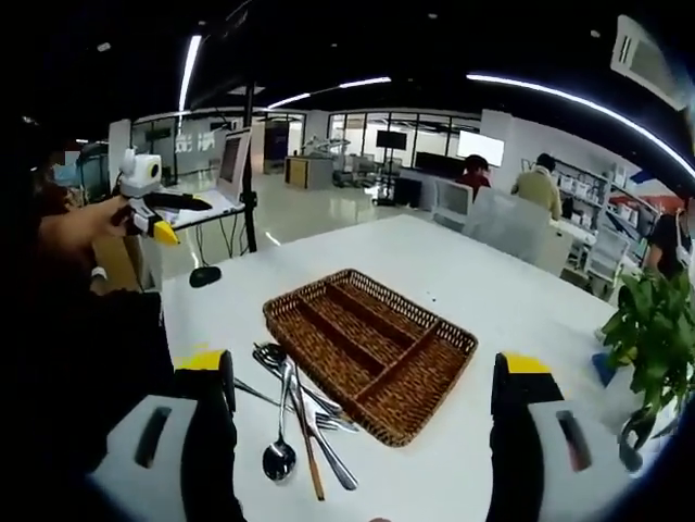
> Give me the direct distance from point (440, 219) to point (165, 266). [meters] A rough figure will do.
It comes to 2.95 m.
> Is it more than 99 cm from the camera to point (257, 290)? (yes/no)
No.
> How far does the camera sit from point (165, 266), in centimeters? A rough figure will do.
Close to 183 cm.
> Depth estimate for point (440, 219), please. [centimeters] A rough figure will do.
Approximately 212 cm.
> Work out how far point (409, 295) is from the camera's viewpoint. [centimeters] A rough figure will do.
Depth: 59 cm.
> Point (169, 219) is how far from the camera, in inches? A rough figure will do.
That's 21 in.
